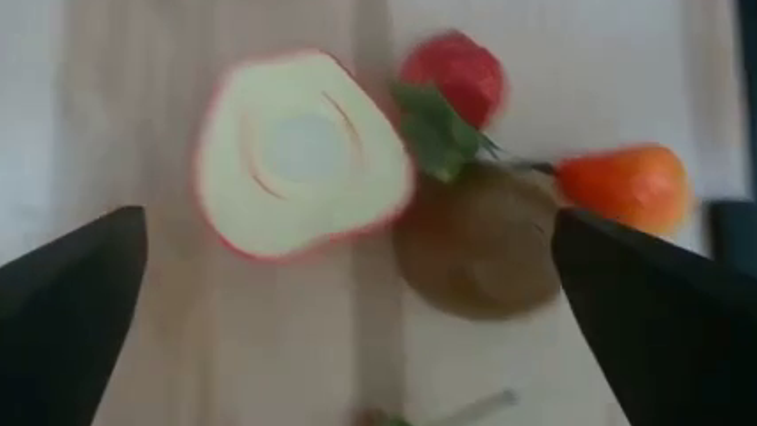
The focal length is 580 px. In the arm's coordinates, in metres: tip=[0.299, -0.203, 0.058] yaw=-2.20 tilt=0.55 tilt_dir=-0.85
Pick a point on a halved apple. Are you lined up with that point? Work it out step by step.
Halved apple: at (302, 164)
Spot straight below the gripper: (333, 234)
Error right in the picture ≈ -0.007 m
Error up in the picture ≈ 0.018 m
Picture right, in the arm's axes = (cos(yaw), sin(yaw)) = (cos(-2.20), sin(-2.20)) = (-0.589, -0.808)
Picture up, in the arm's axes = (-sin(yaw), cos(yaw)) = (0.808, -0.589)
Move = error right · picture right + error up · picture up = -0.007 · (-0.589, -0.808) + 0.018 · (0.808, -0.589) = (0.019, -0.005) m
Target = tip + move = (0.299, -0.203) + (0.019, -0.005) = (0.318, -0.208) m
Distance to move = √(0.019² + (-0.005)²) = 0.01965 m
Lined up (within 0.02 m)? 0.01965 < 0.02, so yes
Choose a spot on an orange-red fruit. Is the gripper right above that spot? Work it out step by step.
Orange-red fruit: at (626, 181)
Spot straight below the gripper: (333, 234)
Error right in the picture ≈ 0.089 m
Error up in the picture ≈ 0.015 m
Picture right, in the arm's axes = (cos(yaw), sin(yaw)) = (cos(-2.20), sin(-2.20)) = (-0.589, -0.808)
Picture up, in the arm's axes = (-sin(yaw), cos(yaw)) = (0.808, -0.589)
Move = error right · picture right + error up · picture up = 0.089 · (-0.589, -0.808) + 0.015 · (0.808, -0.589) = (-0.040, -0.081) m
Target = tip + move = (0.299, -0.203) + (-0.040, -0.081) = (0.259, -0.284) m
Distance to move = √((-0.040)² + (-0.081)²) = 0.090 m
Lined up (within 0.02 m)? 0.090 ≥ 0.02, so no
